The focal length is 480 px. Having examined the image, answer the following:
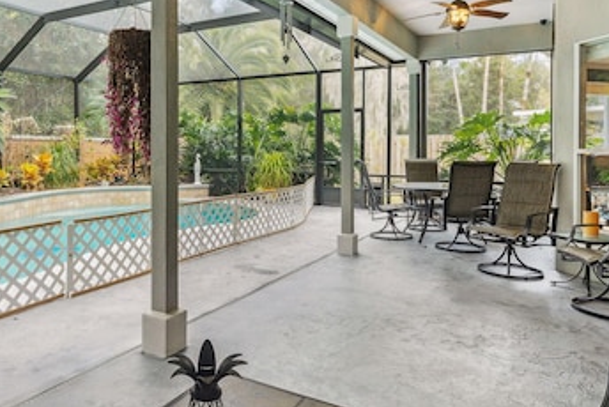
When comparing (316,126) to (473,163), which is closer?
(473,163)

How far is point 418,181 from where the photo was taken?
7.80 meters

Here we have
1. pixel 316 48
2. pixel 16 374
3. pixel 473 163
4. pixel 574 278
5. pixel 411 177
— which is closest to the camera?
pixel 16 374

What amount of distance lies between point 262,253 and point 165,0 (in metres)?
3.63

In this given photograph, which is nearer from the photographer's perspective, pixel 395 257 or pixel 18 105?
pixel 395 257

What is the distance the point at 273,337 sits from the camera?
3.31 m

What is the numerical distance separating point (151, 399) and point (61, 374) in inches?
24.6

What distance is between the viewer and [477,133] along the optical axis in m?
7.39

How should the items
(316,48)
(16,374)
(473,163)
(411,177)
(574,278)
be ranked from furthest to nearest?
(316,48)
(411,177)
(473,163)
(574,278)
(16,374)

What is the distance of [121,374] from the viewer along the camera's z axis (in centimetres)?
266

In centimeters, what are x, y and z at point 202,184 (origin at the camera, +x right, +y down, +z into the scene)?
(-230, -44, 1040)

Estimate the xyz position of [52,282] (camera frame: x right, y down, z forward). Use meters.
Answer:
(-2.11, 0.65, 3.83)

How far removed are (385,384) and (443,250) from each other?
12.5 ft

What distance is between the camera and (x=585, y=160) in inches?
201

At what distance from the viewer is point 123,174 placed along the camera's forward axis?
1020 centimetres

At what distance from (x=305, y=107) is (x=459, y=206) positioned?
192 inches

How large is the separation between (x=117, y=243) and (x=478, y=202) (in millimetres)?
4387

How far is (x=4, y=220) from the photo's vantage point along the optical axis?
765 cm

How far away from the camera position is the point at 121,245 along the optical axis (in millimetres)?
4508

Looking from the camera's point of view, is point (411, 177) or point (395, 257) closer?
point (395, 257)

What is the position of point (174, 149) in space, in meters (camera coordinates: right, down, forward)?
(-0.81, -0.34, 2.86)

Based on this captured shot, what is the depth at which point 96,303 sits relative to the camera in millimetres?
3807

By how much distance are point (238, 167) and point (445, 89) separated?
15.0 feet
